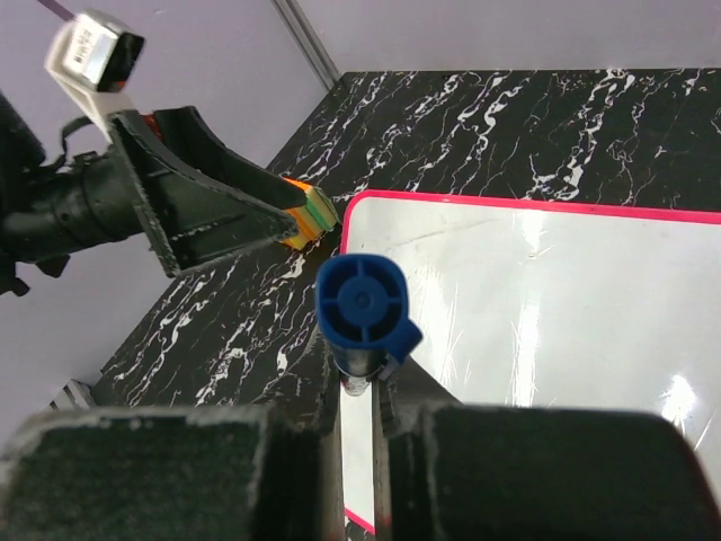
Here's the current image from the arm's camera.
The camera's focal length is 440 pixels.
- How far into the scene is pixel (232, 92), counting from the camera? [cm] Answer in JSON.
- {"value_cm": 76.2}
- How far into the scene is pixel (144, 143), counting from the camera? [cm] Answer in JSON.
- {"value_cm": 25.1}
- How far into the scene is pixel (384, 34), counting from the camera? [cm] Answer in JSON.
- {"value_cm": 73.1}
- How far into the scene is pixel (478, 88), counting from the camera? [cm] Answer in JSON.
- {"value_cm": 65.7}
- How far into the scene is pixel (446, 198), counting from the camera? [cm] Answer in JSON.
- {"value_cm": 31.3}
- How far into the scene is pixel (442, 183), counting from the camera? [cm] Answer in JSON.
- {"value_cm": 58.2}
